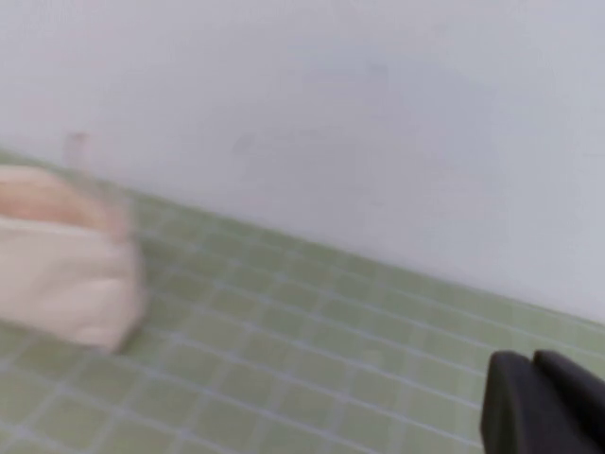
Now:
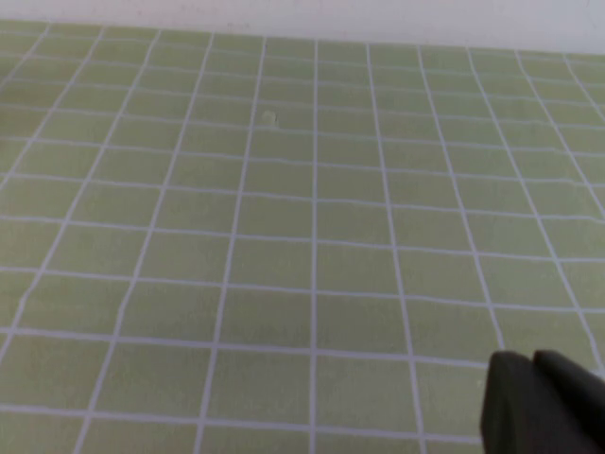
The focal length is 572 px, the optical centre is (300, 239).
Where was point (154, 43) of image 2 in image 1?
[296, 254]
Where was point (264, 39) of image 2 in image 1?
[389, 268]
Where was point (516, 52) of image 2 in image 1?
out of view
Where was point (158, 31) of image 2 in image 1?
[301, 242]
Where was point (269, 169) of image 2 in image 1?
[370, 416]
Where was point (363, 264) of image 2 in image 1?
out of view
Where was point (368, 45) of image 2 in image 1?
[482, 294]
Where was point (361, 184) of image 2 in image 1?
out of view
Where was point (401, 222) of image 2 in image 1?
out of view
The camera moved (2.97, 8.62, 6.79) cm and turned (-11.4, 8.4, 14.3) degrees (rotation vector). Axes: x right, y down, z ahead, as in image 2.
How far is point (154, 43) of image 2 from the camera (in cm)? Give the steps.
Match in image 1: (296, 254)
Lens distortion: small
Corrected for the turn = (296, 254) rotated by (11.4, -8.4, -14.3) degrees = (201, 151)
Parallax in y = 151 − 43 = 108 px
Pixels from centre = 151 − 239 = -88 px
Depth = (focal length × move down − pixels from centre × move ahead) ÷ parallax = (572 × 8.62 − (-88) × 6.79) ÷ 108 = (4930.64 − (-597.52)) ÷ 108 = 5528.16 ÷ 108 = 51.2 cm
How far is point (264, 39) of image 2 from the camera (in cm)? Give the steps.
Match in image 1: (389, 268)
Lens distortion: small
Corrected for the turn = (389, 268) rotated by (11.4, -8.4, -14.3) degrees = (296, 142)
Parallax in y = 142 − 39 = 103 px
Pixels from centre = 142 − 239 = -97 px
Depth = (focal length × move down − pixels from centre × move ahead) ÷ parallax = (572 × 8.62 − (-97) × 6.79) ÷ 103 = (4930.64 − (-658.63)) ÷ 103 = 5589.27 ÷ 103 = 54.3 cm
